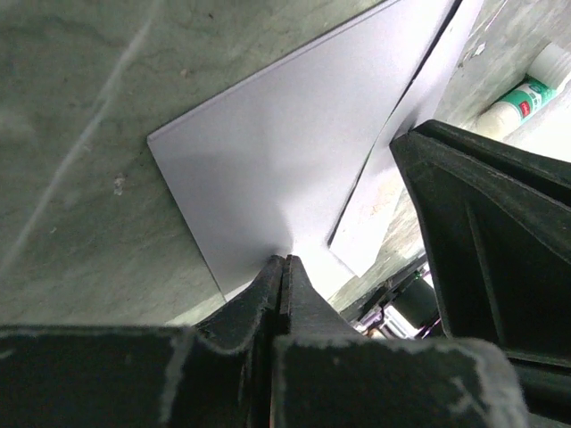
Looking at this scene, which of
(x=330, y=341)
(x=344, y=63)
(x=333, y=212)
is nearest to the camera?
(x=330, y=341)

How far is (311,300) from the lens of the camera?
9.6cm

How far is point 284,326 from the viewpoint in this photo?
81 millimetres

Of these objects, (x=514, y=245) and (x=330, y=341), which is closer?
(x=330, y=341)

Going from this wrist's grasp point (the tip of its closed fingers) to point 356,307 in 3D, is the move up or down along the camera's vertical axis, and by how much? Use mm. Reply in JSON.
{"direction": "down", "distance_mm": 93}

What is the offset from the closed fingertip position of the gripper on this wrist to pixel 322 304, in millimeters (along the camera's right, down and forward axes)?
(10, 4, -56)

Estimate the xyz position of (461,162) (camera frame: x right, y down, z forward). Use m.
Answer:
(0.058, -0.017, 0.125)

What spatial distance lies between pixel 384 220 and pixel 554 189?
10.8 centimetres

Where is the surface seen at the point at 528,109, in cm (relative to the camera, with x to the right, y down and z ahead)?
(14.2, -6.1, 21.8)

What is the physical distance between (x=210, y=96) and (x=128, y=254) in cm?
4.0

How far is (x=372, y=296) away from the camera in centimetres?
49.6

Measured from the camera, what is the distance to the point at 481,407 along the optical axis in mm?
29

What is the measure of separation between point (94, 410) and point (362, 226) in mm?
174

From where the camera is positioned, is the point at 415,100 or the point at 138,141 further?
the point at 415,100

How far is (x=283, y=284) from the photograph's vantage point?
111mm

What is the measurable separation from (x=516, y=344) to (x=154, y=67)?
0.127m

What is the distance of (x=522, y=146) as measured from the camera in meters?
0.498

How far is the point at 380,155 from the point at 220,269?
0.076 meters

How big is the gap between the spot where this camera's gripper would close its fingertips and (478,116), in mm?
153

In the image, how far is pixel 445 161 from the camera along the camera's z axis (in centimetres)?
12.8

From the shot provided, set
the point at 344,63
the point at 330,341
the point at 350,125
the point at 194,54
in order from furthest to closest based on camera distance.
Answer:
the point at 350,125
the point at 344,63
the point at 194,54
the point at 330,341

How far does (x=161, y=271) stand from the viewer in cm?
10.2

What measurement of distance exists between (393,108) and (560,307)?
0.263 ft

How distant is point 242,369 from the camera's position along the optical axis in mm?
45

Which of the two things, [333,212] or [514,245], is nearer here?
[514,245]

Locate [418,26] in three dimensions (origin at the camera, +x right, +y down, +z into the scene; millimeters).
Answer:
(36, -50, 102)

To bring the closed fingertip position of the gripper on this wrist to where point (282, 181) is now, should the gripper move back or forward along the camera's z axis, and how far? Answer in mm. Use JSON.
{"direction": "back", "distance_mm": 39}
